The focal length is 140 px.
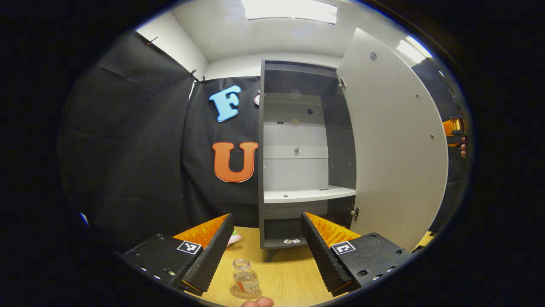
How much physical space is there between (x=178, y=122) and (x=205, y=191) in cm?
58.0

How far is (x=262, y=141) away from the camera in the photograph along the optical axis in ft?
1.33

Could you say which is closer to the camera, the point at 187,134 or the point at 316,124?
the point at 316,124

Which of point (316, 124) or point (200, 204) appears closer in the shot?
point (316, 124)

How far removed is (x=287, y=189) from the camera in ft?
2.07

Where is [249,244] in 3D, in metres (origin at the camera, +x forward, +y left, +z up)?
(0.526, 0.104, -0.505)

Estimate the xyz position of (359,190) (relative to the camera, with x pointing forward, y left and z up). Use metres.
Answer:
(0.388, -0.307, -0.142)

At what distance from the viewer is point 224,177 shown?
817 mm

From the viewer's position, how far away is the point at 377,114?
29.8 cm

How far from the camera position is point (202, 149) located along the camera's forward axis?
0.85m

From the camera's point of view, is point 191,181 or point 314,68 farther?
point 191,181

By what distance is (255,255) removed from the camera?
1.419 ft

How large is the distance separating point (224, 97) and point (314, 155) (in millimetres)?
824

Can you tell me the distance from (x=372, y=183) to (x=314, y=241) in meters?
0.36

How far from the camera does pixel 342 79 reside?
17.37 inches

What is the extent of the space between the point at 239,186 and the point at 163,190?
51.8 centimetres

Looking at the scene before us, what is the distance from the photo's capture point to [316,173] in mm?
672
